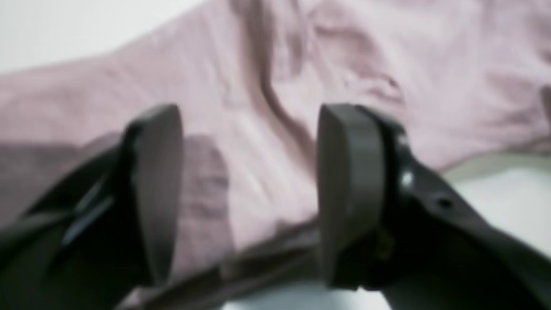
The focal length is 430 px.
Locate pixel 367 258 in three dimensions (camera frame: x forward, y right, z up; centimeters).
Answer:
(9.2, 1.9, -2.2)

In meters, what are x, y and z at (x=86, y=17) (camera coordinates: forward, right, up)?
(0.233, -0.102, 0.075)

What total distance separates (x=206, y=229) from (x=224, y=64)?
8.8cm

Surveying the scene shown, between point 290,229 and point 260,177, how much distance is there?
0.030 metres

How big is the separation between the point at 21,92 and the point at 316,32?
0.159 metres

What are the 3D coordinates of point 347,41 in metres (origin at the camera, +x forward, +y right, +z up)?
(0.258, 0.042, 0.067)

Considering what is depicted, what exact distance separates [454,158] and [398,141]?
0.595ft

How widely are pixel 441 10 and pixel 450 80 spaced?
49 millimetres

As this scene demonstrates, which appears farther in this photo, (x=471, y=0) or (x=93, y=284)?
(x=471, y=0)

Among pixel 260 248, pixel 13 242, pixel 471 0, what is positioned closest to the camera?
pixel 13 242

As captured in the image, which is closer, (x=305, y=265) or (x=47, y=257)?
(x=47, y=257)

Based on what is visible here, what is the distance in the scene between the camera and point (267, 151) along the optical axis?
0.223 metres

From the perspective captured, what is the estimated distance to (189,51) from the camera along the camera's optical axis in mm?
227

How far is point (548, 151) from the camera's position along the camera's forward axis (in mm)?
288

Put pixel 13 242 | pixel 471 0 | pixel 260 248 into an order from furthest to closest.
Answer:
pixel 471 0, pixel 260 248, pixel 13 242

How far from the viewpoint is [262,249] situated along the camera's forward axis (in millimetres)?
213

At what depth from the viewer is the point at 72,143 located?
0.195 m

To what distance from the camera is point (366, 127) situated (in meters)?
0.092

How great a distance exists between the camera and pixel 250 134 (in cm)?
22.3

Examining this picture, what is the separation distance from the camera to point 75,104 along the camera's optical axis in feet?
0.664

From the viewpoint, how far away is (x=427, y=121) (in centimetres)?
25.7

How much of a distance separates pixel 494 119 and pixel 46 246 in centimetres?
26.6
